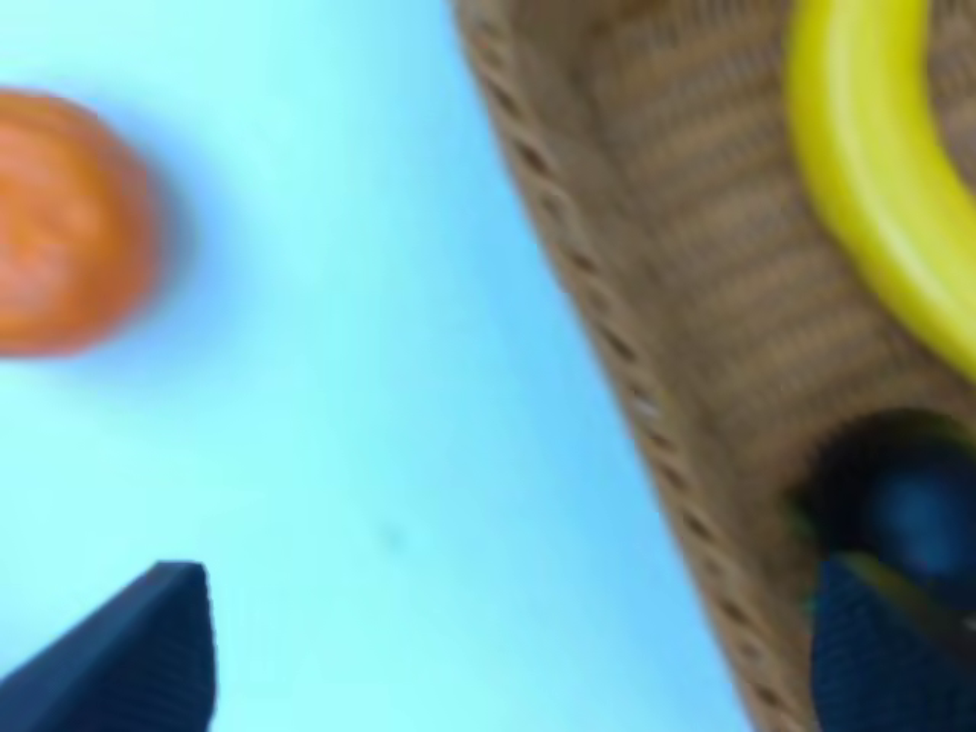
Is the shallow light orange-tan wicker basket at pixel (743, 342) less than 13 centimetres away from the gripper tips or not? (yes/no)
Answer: No.
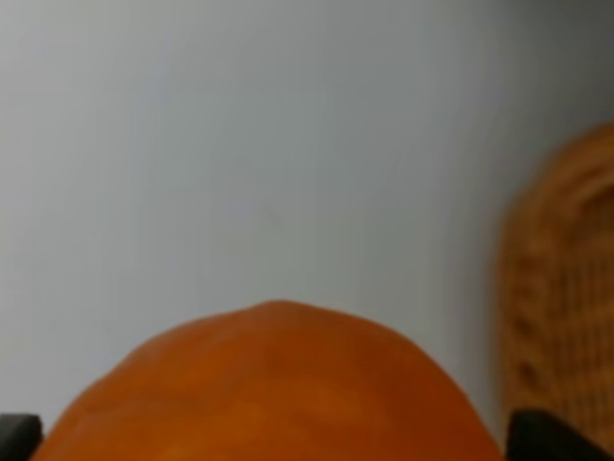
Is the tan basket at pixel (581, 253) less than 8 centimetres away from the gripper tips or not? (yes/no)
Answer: No.
